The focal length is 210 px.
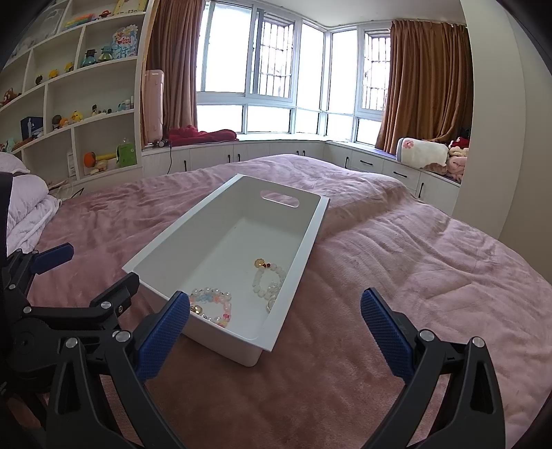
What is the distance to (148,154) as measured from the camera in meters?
1.17

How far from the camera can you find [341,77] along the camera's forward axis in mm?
2246

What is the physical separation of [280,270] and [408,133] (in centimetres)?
216.6

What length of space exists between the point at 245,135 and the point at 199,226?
1994mm

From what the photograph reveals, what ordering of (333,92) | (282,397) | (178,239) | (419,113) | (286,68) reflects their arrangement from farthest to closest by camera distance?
(333,92) > (286,68) > (419,113) > (178,239) > (282,397)

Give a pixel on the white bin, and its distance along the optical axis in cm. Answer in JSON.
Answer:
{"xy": [307, 242], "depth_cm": 26.6}

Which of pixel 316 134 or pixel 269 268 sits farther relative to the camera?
pixel 316 134

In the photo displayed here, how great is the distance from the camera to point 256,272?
345 mm

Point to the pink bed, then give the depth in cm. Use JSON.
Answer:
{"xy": [414, 262], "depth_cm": 39.3}

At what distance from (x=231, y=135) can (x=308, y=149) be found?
2.752 feet

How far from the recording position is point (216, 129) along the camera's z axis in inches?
77.47

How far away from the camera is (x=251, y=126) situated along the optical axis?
220.8 cm

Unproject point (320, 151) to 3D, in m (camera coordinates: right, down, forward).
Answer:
(0.464, -0.819, 2.097)

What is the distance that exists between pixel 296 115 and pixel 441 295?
264.4cm

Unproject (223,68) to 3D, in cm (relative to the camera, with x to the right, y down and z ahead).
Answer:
(-54.7, -165.5, 166.9)

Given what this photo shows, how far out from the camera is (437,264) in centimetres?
38.4

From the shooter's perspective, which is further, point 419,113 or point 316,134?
point 316,134

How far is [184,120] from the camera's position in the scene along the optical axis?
1.49 m

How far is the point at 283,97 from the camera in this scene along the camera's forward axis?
2246 mm
